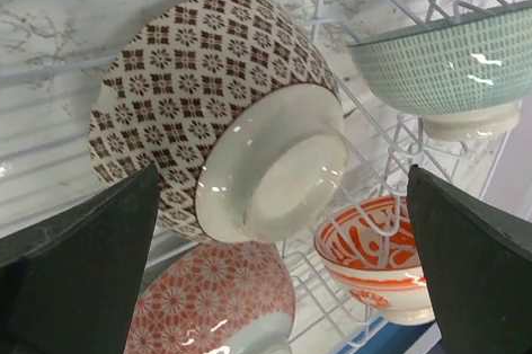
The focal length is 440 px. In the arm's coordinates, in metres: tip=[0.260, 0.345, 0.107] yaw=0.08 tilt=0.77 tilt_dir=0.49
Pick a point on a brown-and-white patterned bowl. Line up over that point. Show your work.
Brown-and-white patterned bowl: pixel (219, 95)
Going straight down, the gripper lands at: (263, 164)
Error right in the image: about -0.004 m
Error up in the image: about 0.022 m
Image right, in the arm's axes = (cos(yaw), sin(yaw)) = (cos(0.08), sin(0.08)) = (0.997, 0.080)
Image up, in the arm's axes = (-sin(yaw), cos(yaw)) = (-0.080, 0.997)
Move = error right * image right + error up * image up = -0.004 * (0.997, 0.080) + 0.022 * (-0.080, 0.997) = (-0.006, 0.022) m
New position = tip + move = (0.260, 0.345) + (-0.006, 0.022) = (0.254, 0.367) m
Distance to move = sqrt((-0.006)^2 + 0.022^2) = 0.023 m
Lined up before the move (within 0.02 m)? 0.023 >= 0.02, so no
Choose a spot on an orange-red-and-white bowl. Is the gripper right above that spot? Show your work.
Orange-red-and-white bowl: pixel (368, 256)
Going straight down, the gripper lands at: (263, 164)
Error right in the image: about 0.100 m
Error up in the image: about -0.147 m
Image right, in the arm's axes = (cos(yaw), sin(yaw)) = (cos(0.08), sin(0.08)) = (0.997, 0.080)
Image up, in the arm's axes = (-sin(yaw), cos(yaw)) = (-0.080, 0.997)
Move = error right * image right + error up * image up = 0.100 * (0.997, 0.080) + (-0.147) * (-0.080, 0.997) = (0.111, -0.139) m
New position = tip + move = (0.260, 0.345) + (0.111, -0.139) = (0.371, 0.206) m
Distance to move = sqrt(0.111^2 + (-0.139)^2) = 0.178 m
Lined up (within 0.02 m)? 0.178 >= 0.02, so no
